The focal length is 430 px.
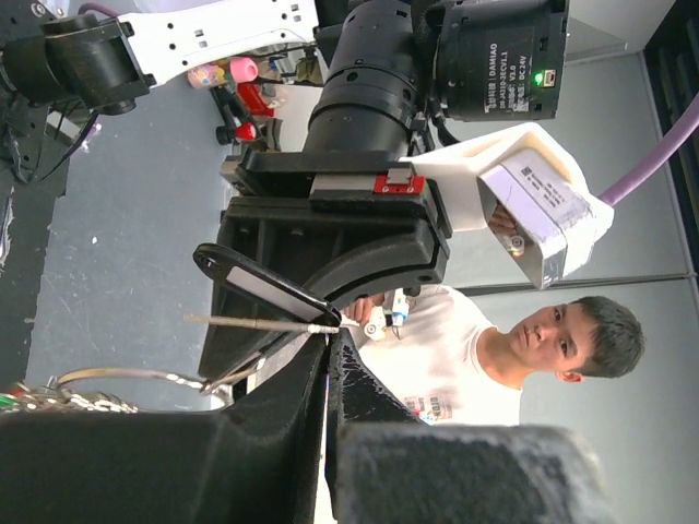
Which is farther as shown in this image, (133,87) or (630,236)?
(630,236)

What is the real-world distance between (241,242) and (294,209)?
0.118ft

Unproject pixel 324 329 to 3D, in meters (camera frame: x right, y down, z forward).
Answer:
(-0.009, 0.019, 0.130)

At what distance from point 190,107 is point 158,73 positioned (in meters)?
0.40

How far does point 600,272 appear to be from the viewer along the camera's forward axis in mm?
2819

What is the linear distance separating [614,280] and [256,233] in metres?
3.13

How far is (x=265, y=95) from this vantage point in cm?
283.5

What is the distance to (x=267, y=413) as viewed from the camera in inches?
2.95

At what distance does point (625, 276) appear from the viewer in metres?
2.79

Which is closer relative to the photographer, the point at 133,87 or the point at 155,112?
the point at 133,87

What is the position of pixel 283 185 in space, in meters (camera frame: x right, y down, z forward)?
(-0.033, -0.037, 0.196)

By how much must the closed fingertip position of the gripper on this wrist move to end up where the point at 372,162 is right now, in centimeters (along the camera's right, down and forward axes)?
(1.5, -6.7, 2.4)

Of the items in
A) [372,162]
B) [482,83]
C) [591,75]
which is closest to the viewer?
[372,162]

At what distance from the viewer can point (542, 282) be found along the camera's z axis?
6.63 inches

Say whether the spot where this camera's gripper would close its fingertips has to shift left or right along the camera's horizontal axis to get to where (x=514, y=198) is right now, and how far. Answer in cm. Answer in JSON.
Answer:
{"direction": "right", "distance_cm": 6.6}

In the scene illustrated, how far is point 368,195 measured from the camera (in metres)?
0.17

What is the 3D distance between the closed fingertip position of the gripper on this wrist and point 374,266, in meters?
0.04

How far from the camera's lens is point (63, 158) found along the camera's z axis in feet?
1.62

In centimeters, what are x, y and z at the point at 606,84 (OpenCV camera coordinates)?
(181.1, -130.4, 302.1)

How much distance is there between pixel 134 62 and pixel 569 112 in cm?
326.5

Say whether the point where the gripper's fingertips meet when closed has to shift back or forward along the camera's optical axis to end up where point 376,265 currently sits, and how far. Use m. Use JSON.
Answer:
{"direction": "forward", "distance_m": 0.034}

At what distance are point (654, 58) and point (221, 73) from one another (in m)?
3.38

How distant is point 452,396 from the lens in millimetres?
1051

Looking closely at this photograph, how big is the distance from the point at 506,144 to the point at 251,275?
0.343ft

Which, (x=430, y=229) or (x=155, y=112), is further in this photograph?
(x=155, y=112)

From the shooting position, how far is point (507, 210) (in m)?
0.15

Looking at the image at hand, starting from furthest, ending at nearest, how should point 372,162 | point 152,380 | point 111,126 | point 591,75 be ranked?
1. point 591,75
2. point 152,380
3. point 111,126
4. point 372,162
